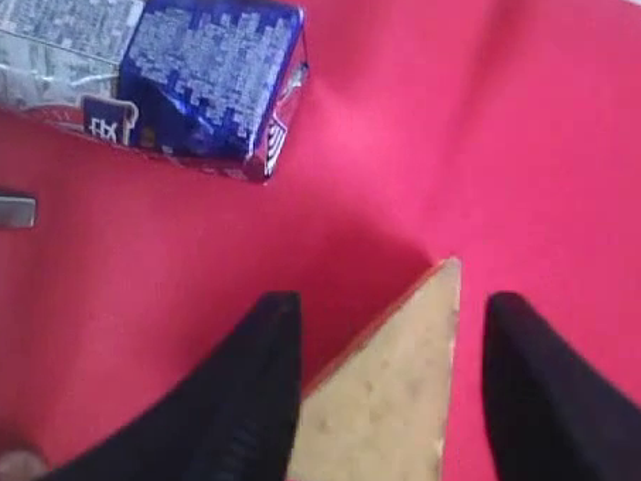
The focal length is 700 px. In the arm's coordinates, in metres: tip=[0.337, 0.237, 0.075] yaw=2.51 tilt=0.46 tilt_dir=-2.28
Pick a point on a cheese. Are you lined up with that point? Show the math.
Cheese: pixel (377, 418)
Going straight down, the gripper lands at: (376, 290)
Gap right in the image: about -0.001 m
Gap up in the image: about -0.027 m
Image right, in the arm's axes = (cos(yaw), sin(yaw)) = (cos(2.51), sin(2.51)) = (-0.807, 0.590)
Image up, in the arm's axes = (-sin(yaw), cos(yaw)) = (-0.590, -0.807)
Move = gap right * image right + gap up * image up = -0.001 * (-0.807, 0.590) + (-0.027) * (-0.590, -0.807) = (0.017, 0.021) m
Goal = tip + move = (0.337, 0.237) + (0.017, 0.021) = (0.354, 0.258) m
Length of the move = sqrt(0.017^2 + 0.021^2) = 0.027 m
Lined up (within 0.02 m)? 0.027 >= 0.02, so no
